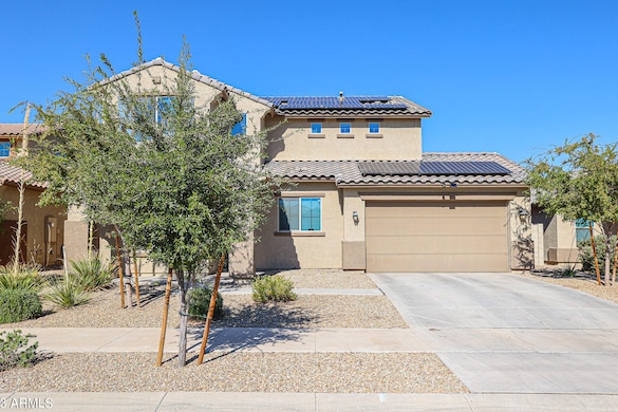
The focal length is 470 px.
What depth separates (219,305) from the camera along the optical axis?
9764mm

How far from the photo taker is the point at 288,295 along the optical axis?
11350mm

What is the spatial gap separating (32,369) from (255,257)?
905 cm

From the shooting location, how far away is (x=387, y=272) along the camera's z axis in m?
16.4

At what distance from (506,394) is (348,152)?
1486 cm

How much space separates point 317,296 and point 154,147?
267 inches

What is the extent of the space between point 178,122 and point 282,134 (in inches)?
552

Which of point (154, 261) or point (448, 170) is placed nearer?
point (154, 261)

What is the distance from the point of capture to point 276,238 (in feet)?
55.8

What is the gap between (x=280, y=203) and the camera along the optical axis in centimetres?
1708

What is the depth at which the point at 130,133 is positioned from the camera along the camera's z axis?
6.39 meters

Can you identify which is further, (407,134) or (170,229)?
(407,134)

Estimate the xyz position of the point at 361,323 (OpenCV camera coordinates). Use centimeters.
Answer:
(106, 235, 940)

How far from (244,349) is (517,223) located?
1224 centimetres

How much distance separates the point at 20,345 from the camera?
6.97 meters

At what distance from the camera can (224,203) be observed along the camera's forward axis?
20.6 ft

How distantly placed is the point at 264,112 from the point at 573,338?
1241 centimetres

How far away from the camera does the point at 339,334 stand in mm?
8590

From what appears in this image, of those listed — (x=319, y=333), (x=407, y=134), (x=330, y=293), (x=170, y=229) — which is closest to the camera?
(x=170, y=229)

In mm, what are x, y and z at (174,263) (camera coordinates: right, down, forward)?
(-1768, 758, 6220)

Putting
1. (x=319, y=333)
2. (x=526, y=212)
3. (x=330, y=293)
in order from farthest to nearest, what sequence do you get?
(x=526, y=212), (x=330, y=293), (x=319, y=333)

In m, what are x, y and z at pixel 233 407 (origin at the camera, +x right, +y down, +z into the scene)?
(-0.86, 2.31, 5.44)
